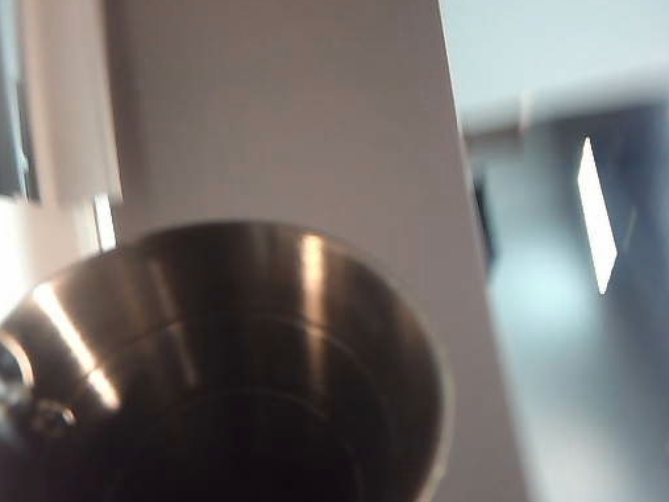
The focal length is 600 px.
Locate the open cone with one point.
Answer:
(196, 414)

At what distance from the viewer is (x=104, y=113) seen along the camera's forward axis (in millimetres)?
507

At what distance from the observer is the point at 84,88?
511 millimetres

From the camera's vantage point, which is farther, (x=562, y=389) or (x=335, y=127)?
(x=562, y=389)

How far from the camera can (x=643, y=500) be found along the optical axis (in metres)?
3.191

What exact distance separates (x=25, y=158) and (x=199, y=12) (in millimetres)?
192

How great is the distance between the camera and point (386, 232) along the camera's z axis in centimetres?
48.5

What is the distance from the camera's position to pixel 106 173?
50.4 centimetres

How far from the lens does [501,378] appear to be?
46.4 cm

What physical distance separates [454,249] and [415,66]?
151 mm

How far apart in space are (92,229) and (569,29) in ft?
5.759

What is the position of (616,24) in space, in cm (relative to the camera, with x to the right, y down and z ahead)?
(85.6, -68.6, 186.4)

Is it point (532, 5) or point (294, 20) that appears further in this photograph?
point (532, 5)

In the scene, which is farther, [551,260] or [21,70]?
[551,260]

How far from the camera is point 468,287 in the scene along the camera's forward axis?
1.548ft

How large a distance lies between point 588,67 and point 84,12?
1789mm

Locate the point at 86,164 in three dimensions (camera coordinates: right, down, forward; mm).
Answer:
(-211, -74, 507)

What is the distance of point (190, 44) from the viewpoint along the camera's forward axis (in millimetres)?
527
